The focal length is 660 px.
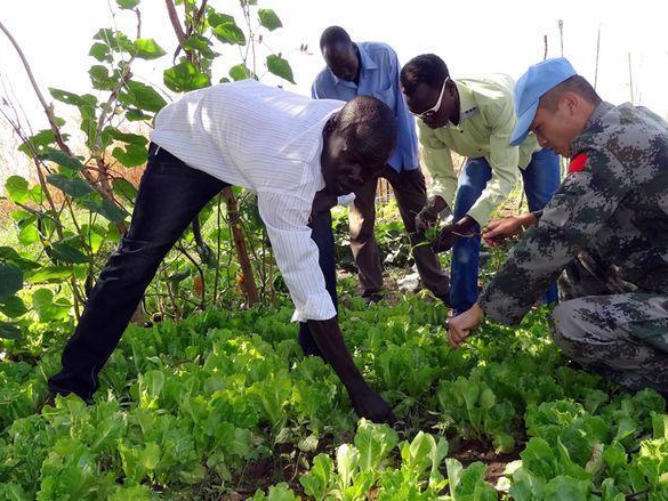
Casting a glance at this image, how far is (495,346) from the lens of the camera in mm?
3113

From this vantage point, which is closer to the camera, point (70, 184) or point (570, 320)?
point (570, 320)

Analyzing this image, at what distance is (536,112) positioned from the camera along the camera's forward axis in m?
2.50

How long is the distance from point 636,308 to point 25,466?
7.32 feet

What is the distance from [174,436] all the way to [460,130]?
2.57 meters

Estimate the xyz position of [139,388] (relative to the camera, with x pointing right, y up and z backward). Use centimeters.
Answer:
(-80, -57, -277)

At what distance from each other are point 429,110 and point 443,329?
49.1 inches

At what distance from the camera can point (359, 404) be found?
242 cm

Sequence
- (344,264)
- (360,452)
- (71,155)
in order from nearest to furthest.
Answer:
(360,452) < (71,155) < (344,264)

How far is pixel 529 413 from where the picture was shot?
90.2 inches

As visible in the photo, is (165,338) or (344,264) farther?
(344,264)

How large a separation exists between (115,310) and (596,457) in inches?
77.7

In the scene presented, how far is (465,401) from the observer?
2.53 metres

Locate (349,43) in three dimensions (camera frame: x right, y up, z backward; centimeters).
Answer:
(11, 136, -435)

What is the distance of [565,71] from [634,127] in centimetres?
35

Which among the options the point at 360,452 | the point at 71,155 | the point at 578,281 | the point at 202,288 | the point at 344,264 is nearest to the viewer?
the point at 360,452

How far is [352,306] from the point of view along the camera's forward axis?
4537mm

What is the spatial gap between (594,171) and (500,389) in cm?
93

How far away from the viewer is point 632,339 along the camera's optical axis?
244cm

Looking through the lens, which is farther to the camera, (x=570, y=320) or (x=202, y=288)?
(x=202, y=288)

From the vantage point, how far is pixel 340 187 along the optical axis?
7.70 ft

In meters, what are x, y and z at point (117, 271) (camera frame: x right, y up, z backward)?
(-0.92, -0.09, -2.83)

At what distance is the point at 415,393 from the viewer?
2776 mm
